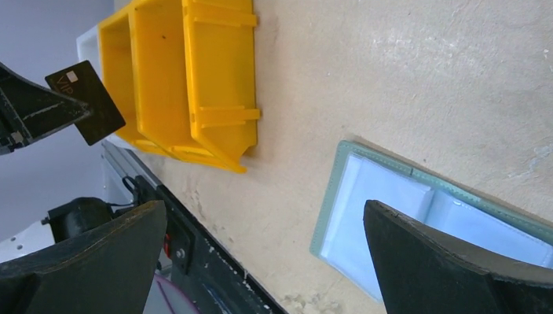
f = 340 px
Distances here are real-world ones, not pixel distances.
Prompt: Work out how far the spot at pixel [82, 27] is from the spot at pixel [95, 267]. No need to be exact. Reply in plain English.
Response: About 661 millimeters, straight-line.

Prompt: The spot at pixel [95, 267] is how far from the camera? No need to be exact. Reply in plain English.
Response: 86 millimeters, roughly.

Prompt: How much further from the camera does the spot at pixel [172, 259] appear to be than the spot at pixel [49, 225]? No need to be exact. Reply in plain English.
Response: Roughly 92 millimeters.

